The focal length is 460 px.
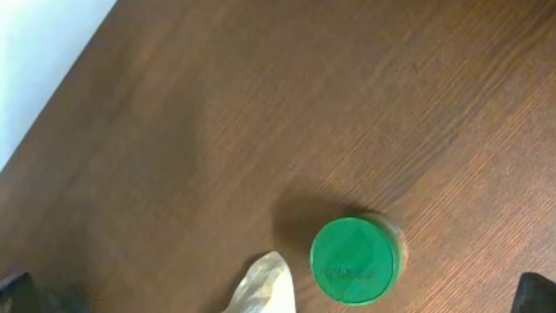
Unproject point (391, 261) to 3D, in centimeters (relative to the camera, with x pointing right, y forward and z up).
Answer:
(8.3, 33.9, -7.7)

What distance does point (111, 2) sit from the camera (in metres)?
0.567

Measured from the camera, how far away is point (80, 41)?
0.575 meters

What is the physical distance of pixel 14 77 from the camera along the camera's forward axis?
54.2 centimetres

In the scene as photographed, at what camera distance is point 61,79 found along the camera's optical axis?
59.4 cm

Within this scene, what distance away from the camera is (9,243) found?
0.611 meters

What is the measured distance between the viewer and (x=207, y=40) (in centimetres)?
51.4

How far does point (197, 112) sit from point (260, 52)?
99mm

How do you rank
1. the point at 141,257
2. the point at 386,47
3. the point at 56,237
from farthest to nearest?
the point at 56,237, the point at 141,257, the point at 386,47

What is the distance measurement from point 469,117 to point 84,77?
0.460 meters

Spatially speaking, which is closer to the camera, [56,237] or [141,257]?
[141,257]

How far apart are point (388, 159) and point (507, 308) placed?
0.516 feet

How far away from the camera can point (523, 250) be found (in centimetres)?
37.9

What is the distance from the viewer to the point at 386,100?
1.414ft

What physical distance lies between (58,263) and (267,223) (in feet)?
0.951

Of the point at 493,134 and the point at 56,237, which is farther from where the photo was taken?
the point at 56,237

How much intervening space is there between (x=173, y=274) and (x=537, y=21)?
0.437 metres

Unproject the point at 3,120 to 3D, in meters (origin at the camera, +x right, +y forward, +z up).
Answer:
(-0.347, 0.574, 0.046)

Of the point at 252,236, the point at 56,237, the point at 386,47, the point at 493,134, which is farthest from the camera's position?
the point at 56,237

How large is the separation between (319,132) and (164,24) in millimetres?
237

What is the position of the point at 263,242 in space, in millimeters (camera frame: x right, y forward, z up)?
(-15, 469, -86)

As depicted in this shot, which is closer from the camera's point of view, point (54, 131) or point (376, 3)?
point (376, 3)

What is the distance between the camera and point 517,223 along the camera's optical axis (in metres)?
0.382
